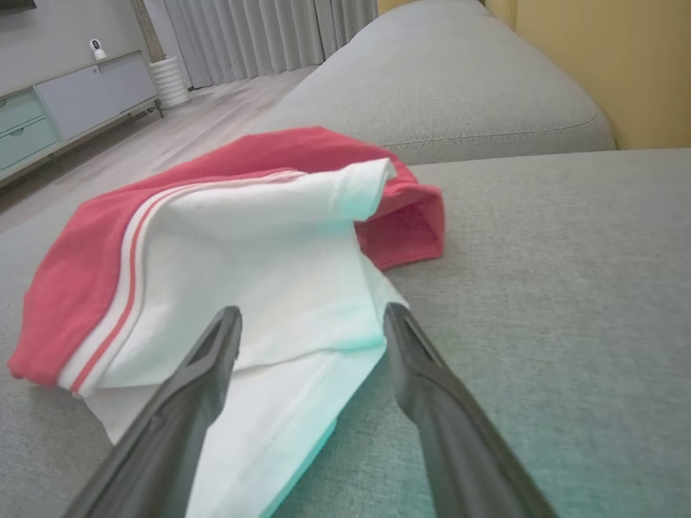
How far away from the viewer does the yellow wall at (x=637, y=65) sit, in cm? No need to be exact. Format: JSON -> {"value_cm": 46}
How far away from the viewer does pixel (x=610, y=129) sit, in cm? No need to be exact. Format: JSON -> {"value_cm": 48}
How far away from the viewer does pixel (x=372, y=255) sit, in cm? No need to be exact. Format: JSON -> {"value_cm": 20}
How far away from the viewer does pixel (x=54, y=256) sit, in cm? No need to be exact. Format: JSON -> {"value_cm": 16}
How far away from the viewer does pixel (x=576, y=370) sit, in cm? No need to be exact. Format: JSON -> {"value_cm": 13}
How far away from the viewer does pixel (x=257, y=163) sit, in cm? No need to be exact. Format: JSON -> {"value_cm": 20}
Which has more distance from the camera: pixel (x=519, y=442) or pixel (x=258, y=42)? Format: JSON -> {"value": "pixel (x=258, y=42)"}
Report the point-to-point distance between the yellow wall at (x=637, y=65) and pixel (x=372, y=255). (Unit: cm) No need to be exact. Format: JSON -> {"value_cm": 48}
